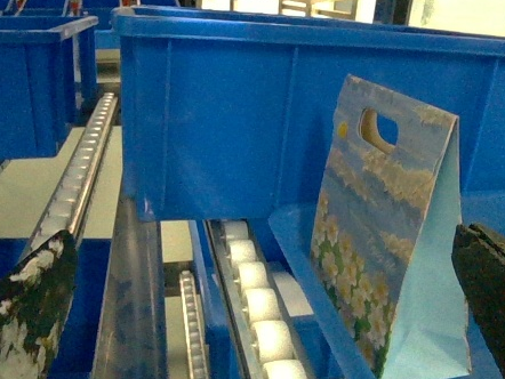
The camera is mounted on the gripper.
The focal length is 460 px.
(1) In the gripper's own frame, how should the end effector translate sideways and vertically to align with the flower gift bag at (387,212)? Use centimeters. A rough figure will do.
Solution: right 8 and down 9
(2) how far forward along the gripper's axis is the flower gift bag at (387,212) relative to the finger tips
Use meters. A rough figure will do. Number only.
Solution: 0.12
